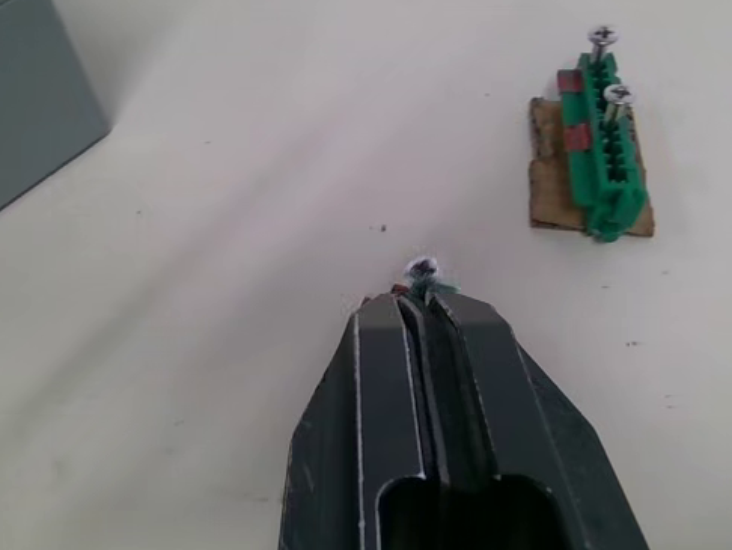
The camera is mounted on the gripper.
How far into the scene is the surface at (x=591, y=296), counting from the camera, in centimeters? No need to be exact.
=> 13 cm
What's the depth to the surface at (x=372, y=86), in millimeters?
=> 157 mm
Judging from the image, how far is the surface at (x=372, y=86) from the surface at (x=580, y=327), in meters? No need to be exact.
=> 0.08 m
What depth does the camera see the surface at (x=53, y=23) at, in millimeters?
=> 126 mm
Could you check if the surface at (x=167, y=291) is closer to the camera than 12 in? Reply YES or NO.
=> YES
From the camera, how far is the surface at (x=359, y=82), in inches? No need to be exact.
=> 6 in
